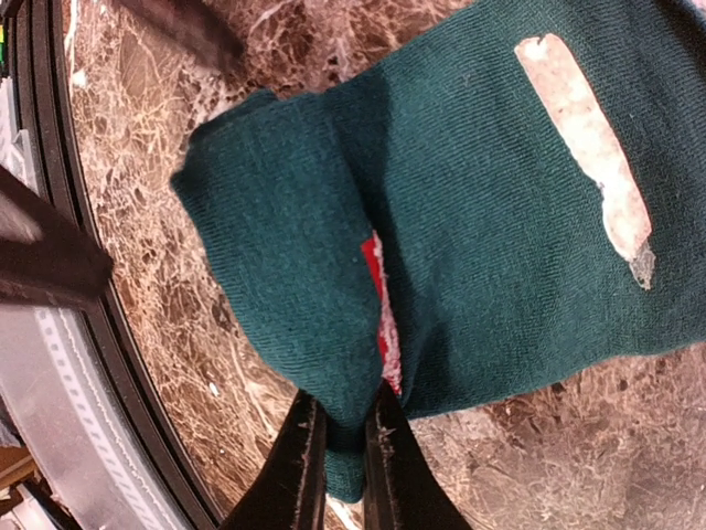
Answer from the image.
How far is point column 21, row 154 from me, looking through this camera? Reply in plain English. Looks like 157 mm.
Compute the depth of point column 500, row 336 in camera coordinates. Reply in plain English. Somewhere near 76 mm.
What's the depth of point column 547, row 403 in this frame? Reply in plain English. The depth is 80 mm.
